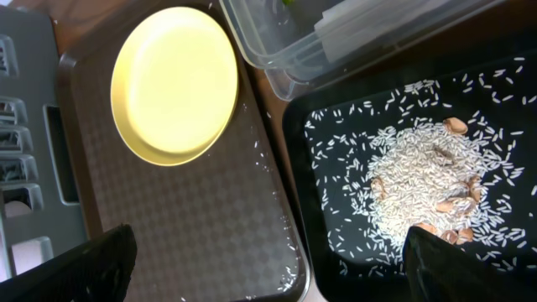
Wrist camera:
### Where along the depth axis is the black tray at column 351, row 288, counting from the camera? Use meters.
0.251

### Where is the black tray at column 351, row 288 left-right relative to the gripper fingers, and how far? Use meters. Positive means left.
-0.078

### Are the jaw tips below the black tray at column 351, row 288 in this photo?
no

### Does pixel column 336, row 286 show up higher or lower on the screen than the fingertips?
lower

